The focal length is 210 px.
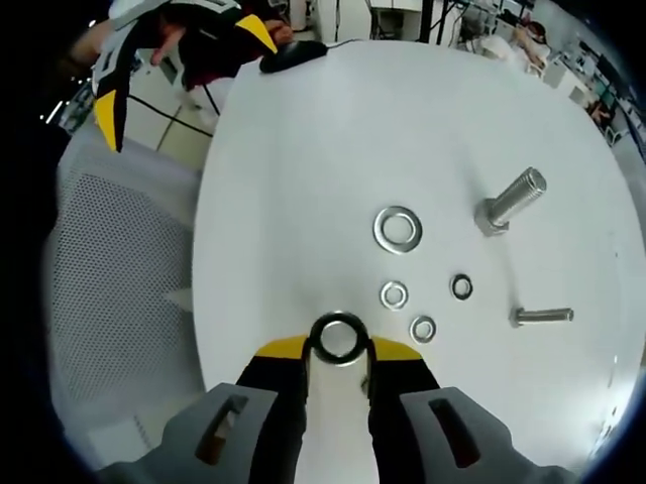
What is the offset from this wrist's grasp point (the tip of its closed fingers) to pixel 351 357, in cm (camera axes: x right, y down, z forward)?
(1.0, 0.8, -0.4)

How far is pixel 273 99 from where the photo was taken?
209 millimetres

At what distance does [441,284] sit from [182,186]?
0.838 ft

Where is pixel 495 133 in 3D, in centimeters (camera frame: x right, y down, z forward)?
(18.8, -12.9, 16.4)

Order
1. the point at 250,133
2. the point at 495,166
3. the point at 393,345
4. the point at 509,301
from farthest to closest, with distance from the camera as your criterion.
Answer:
the point at 250,133
the point at 495,166
the point at 509,301
the point at 393,345

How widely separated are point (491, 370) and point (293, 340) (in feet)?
0.478

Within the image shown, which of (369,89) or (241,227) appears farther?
(369,89)

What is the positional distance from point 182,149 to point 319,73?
1.253 metres

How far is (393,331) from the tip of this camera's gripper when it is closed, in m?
0.037

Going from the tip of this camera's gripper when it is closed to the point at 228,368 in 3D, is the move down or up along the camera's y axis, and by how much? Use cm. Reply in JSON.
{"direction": "down", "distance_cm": 3.1}

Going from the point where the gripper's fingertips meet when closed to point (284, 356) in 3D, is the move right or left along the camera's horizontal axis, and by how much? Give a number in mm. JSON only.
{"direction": "left", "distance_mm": 23}

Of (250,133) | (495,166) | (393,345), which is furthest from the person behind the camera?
(250,133)

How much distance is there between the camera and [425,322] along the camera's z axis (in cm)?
12.5

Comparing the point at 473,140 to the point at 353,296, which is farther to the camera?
the point at 473,140

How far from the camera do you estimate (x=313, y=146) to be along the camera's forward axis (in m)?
0.176

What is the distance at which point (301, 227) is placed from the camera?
0.155 metres

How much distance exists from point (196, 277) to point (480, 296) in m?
0.223

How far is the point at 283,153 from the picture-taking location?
17.8 cm

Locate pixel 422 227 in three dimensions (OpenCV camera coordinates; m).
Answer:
(0.066, -0.014, 0.143)

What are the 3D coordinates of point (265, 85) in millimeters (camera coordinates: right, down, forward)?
(-88, -223, 224)

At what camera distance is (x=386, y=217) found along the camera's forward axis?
0.149 m

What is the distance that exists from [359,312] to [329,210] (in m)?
0.075

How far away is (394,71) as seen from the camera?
208mm

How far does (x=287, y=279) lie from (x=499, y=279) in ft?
0.523

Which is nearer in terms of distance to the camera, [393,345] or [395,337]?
[393,345]

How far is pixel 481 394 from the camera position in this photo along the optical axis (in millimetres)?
100

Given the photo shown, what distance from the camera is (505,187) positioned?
145 mm
